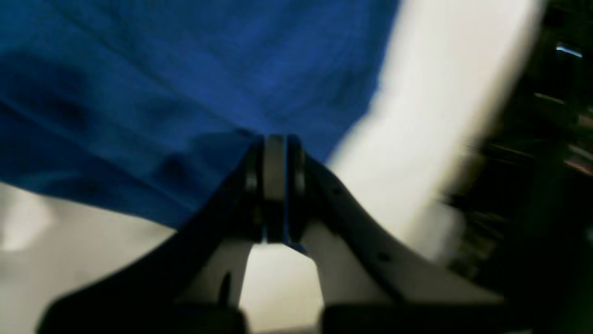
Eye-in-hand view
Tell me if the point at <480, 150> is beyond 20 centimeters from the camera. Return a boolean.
True
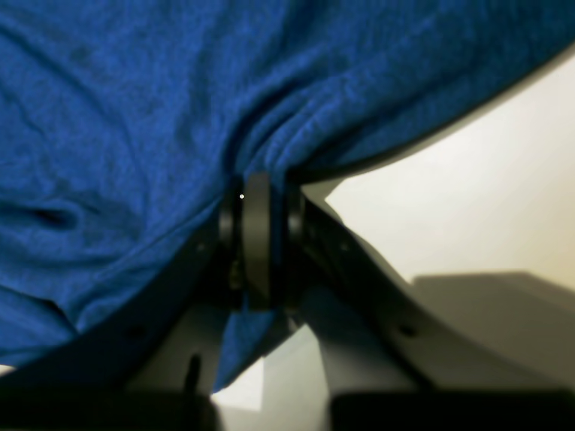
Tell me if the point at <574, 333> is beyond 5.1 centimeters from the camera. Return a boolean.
True
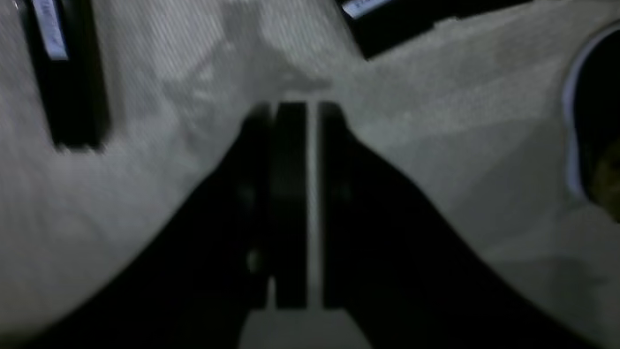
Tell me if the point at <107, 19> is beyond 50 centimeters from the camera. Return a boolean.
False
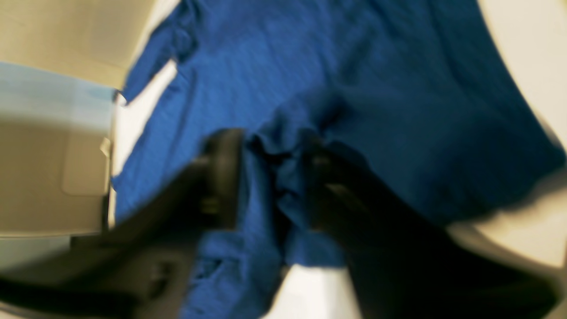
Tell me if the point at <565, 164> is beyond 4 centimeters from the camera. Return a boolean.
True
